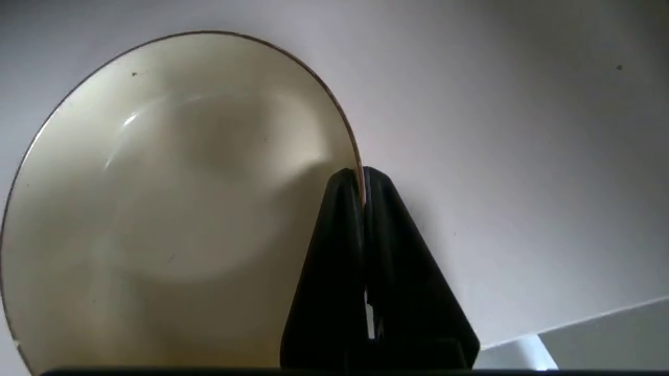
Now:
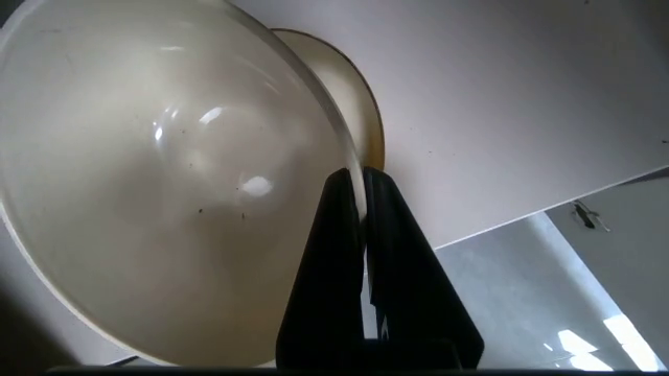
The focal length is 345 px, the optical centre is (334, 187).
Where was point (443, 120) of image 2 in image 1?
[433, 179]
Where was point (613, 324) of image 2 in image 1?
out of view
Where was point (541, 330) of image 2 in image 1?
out of view
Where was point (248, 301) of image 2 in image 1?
out of view
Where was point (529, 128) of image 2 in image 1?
[542, 204]
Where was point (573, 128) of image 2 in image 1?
[597, 210]
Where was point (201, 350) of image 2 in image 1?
out of view
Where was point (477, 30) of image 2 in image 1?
[480, 73]
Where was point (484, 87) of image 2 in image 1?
[487, 143]
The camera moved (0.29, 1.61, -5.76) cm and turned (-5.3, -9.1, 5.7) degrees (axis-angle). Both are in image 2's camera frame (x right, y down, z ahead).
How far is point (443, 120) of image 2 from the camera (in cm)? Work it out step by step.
In image 1: (433, 179)
Lens distortion: small
Without the rotation = (433, 179) rotated by (5.3, 9.1, -5.7) degrees = (494, 132)
Disparity in x = 494 - 443 = 51 px
Pixels from centre = 494 - 334 = 160 px
Depth = (focal length * move right - pixels from centre * move ahead) / disparity = (345 * 0.29 - 160 * (-5.76)) / 51 = (100.05 - (-921.6)) / 51 = 1021.65 / 51 = 20.0 cm
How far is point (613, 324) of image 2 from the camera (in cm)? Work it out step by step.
In image 1: out of view, so can't triangulate
Depth by eye: about 47.6 cm
